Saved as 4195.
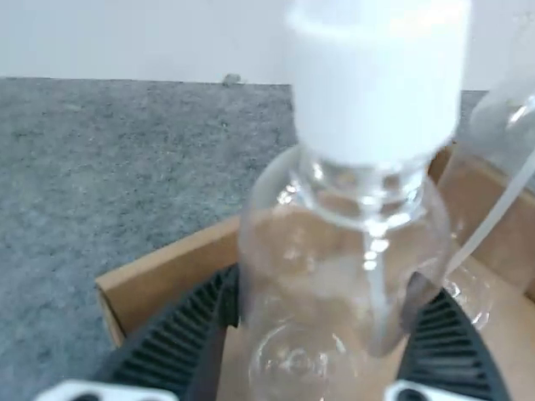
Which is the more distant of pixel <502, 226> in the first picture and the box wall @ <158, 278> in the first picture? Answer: Pixel <502, 226> in the first picture.
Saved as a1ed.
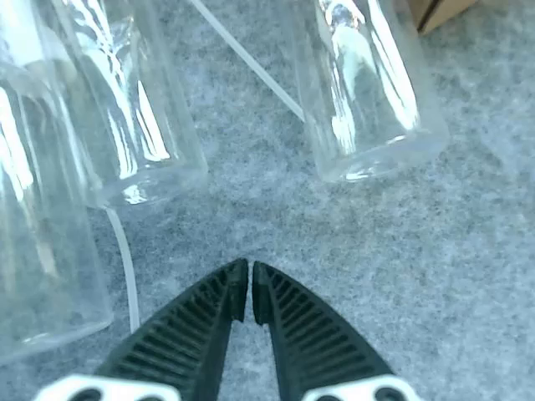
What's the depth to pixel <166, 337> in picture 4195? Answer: 87 mm.
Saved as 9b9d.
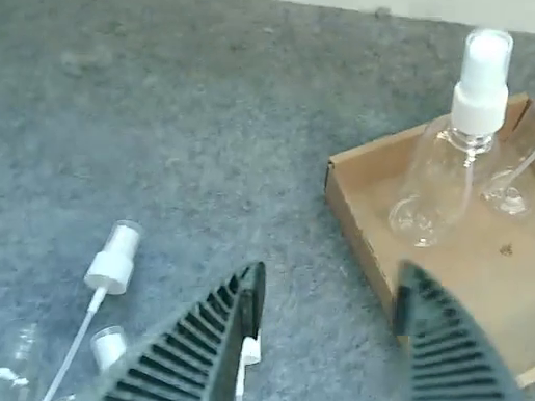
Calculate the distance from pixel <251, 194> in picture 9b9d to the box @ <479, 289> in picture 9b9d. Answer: 156 mm.
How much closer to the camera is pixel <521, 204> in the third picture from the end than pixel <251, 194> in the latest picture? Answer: 170 mm.
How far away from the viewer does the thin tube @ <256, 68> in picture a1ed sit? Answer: 151 mm.
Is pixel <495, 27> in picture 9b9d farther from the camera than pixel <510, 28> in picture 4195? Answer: Yes.
